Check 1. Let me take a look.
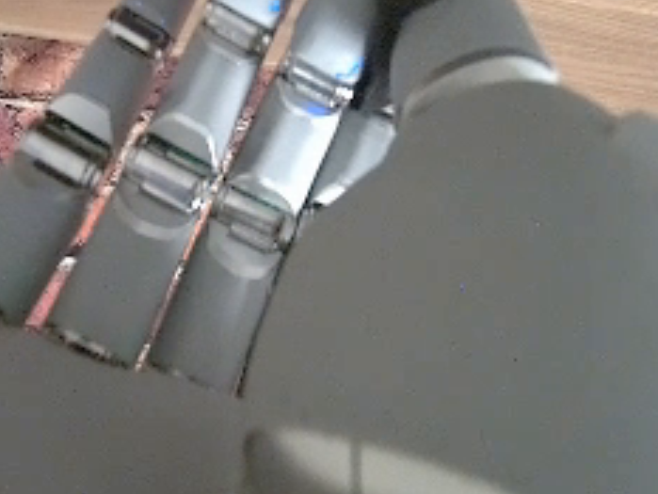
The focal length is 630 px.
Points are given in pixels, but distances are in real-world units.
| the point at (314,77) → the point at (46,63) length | 0.531 metres |
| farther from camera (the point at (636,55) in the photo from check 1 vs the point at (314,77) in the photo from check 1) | The point at (636,55) in the photo from check 1 |
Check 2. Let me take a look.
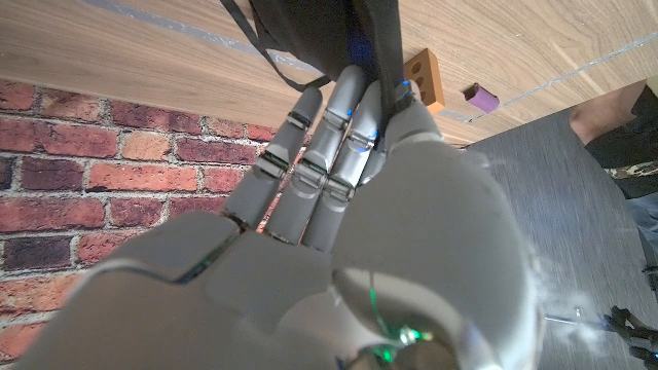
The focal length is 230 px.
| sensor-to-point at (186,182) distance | 0.553 metres |
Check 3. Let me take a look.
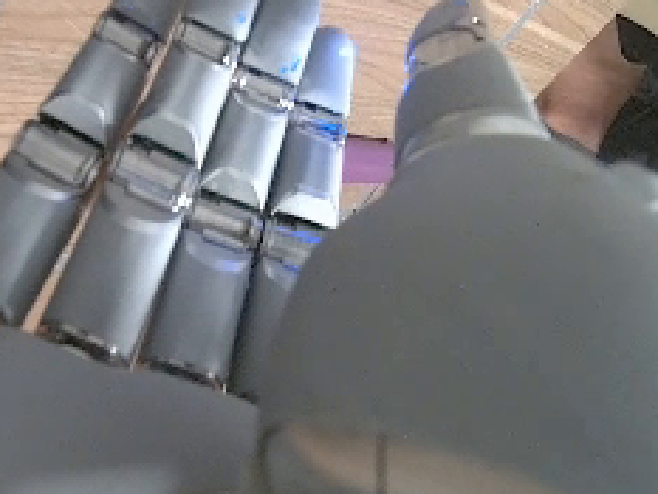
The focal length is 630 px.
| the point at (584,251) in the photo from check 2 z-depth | 1.490 metres |
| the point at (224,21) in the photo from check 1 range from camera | 0.116 metres |
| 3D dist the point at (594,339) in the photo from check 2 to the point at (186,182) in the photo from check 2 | 2.372 metres |
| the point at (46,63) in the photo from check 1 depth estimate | 0.556 metres |
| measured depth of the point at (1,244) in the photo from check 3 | 0.085 metres |
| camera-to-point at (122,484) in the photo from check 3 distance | 0.059 metres |
